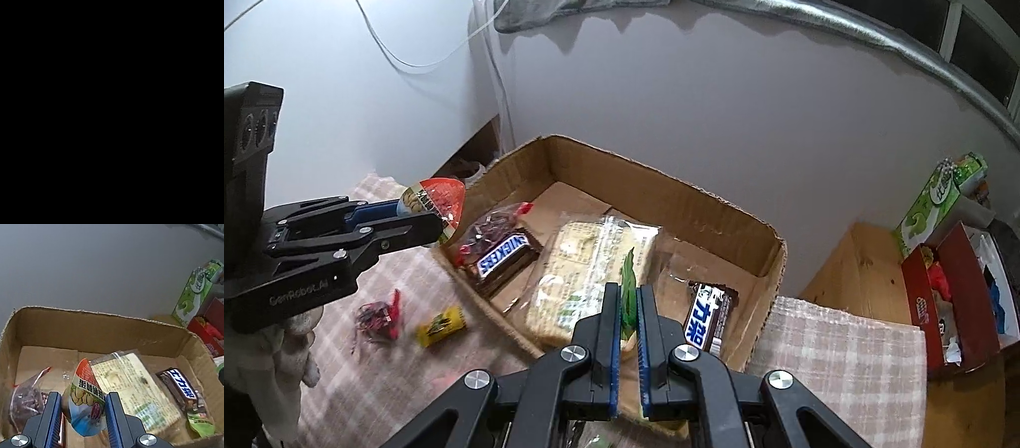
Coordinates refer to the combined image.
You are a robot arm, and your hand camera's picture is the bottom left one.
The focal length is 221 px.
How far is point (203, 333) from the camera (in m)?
0.78
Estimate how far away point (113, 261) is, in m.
0.65
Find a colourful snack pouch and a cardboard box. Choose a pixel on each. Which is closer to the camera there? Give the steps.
Colourful snack pouch: pixel (85, 400), depth ≈ 10.6 cm
Cardboard box: pixel (30, 322), depth ≈ 26.9 cm
Compare the depths: 10.6 < 26.9
Answer: colourful snack pouch
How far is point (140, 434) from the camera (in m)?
0.09
